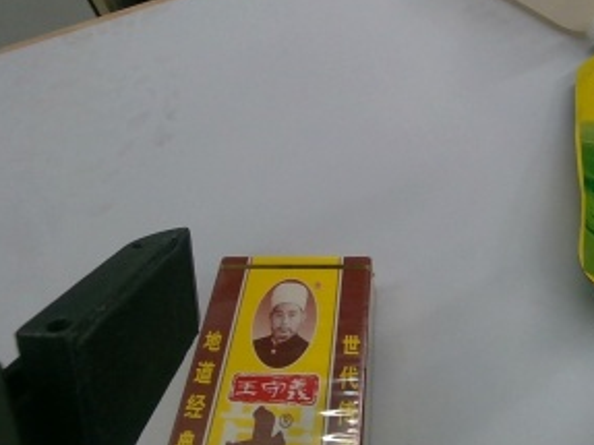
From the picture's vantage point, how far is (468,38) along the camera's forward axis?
0.924 ft

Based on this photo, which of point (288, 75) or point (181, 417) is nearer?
point (181, 417)

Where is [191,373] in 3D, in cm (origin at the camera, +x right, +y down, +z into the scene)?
(-3.4, 4.9, 15.2)

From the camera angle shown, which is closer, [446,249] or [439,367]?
[439,367]

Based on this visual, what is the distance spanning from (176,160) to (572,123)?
214 millimetres

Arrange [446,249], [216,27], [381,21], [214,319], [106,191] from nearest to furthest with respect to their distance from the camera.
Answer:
[214,319] → [446,249] → [106,191] → [381,21] → [216,27]

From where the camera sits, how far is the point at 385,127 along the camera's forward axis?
243 millimetres

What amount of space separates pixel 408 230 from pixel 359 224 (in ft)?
0.075

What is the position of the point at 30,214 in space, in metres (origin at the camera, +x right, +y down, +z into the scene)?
(-0.140, -0.004, 0.255)

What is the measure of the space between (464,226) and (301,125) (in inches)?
4.46

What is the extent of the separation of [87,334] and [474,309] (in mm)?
143

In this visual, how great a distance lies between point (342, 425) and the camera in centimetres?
13.2

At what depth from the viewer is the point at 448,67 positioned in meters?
0.267

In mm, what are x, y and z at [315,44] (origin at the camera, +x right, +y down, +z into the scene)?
(14, -123, 310)

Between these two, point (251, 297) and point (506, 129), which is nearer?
point (251, 297)

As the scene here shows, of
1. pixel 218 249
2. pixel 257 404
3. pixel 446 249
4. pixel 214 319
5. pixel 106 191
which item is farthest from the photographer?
pixel 106 191

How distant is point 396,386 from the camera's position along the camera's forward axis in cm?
15.8

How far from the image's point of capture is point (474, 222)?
7.61 inches

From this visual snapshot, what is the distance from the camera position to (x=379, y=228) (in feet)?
0.663

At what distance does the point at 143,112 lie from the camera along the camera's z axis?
0.295 metres

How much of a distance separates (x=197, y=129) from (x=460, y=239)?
0.167m

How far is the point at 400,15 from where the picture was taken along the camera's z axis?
0.315 meters

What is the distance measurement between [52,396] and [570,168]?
0.714 feet
